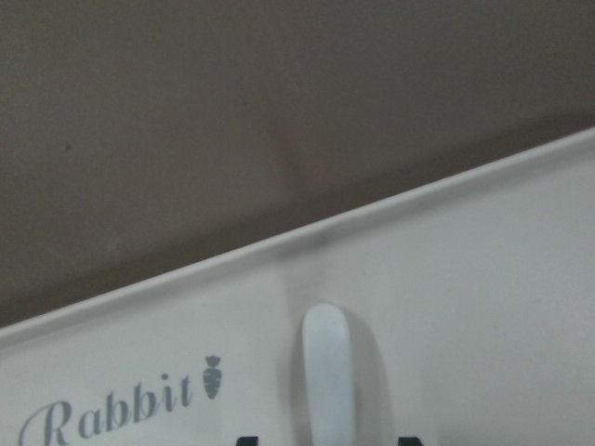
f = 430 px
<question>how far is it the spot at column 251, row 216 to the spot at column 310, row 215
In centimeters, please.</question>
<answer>2 cm.</answer>
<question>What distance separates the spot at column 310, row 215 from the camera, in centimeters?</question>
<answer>16 cm.</answer>
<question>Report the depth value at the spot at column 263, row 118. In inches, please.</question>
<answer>6 in.</answer>
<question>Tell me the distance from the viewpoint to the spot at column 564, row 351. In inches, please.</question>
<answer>7 in.</answer>
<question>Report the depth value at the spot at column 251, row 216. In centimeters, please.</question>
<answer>16 cm.</answer>
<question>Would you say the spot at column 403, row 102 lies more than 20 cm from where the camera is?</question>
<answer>Nope.</answer>
